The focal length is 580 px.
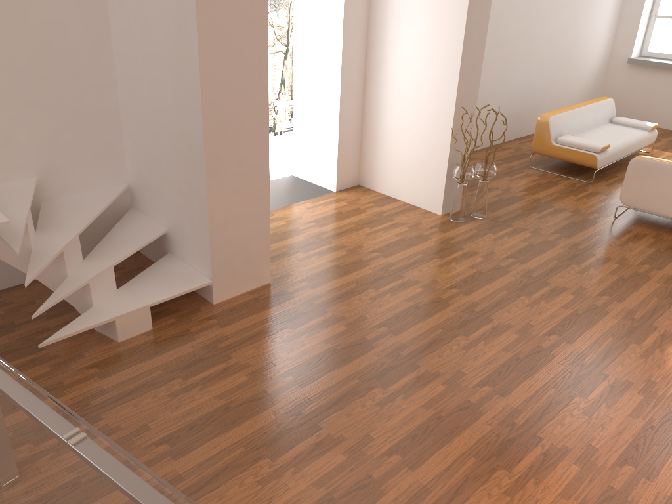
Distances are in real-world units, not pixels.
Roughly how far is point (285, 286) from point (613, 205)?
384cm

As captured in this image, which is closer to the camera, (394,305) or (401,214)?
(394,305)

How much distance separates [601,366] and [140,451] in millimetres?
2692

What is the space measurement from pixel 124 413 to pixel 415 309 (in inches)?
79.1

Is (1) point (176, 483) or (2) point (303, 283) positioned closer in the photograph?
(1) point (176, 483)

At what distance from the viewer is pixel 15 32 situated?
362 cm

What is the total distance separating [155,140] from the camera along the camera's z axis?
399 cm

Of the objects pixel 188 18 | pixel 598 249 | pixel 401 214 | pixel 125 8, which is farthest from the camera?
pixel 401 214

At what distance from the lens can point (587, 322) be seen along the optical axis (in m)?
4.02

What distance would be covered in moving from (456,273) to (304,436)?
2.14m

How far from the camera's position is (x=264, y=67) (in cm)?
365

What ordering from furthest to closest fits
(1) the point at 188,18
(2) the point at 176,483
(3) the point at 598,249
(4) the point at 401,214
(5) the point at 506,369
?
(4) the point at 401,214 → (3) the point at 598,249 → (5) the point at 506,369 → (1) the point at 188,18 → (2) the point at 176,483

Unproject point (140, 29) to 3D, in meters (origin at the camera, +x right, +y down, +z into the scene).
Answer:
(-1.25, -1.42, 3.71)

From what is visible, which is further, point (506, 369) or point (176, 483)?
point (506, 369)

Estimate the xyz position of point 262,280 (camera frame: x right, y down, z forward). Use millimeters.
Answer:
(-544, 210, 4285)

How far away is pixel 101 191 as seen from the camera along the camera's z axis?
14.2ft

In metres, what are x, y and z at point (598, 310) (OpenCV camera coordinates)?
(1.88, 0.42, 4.17)

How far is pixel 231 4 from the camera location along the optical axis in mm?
3348

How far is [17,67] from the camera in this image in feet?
12.1

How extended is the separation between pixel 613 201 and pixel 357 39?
3212 mm

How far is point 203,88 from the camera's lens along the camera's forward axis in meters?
3.41

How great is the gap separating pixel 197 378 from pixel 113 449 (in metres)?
1.50

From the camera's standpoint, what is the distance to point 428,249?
4985 millimetres
